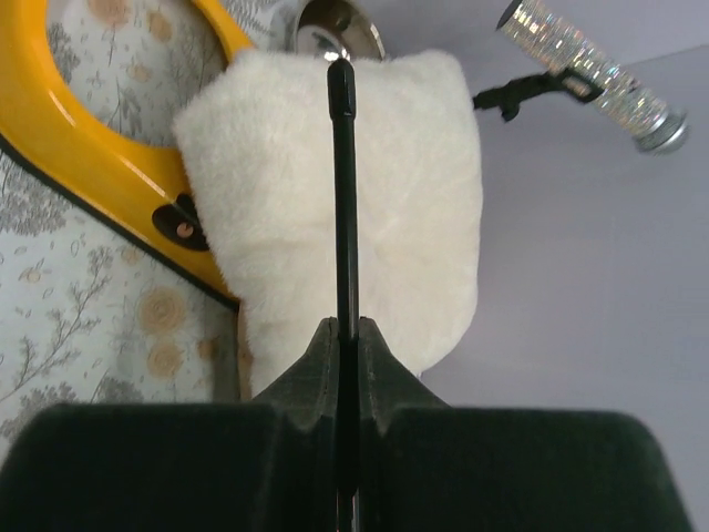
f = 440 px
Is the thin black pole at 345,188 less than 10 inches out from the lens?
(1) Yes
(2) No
(1)
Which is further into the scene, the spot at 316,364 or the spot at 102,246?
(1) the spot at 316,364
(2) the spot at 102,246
(2)
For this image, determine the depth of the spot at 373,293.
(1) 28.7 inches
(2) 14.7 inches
(2)
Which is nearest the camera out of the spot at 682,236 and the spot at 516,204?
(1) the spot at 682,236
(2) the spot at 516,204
(1)
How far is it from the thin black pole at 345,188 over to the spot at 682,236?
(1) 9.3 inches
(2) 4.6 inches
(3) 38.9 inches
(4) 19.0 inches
(4)
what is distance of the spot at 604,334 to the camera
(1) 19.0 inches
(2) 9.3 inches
(1)
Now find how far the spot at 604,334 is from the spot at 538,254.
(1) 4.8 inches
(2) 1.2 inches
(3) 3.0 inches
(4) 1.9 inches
(1)
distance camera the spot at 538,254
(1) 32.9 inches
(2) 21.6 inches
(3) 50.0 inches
(2)
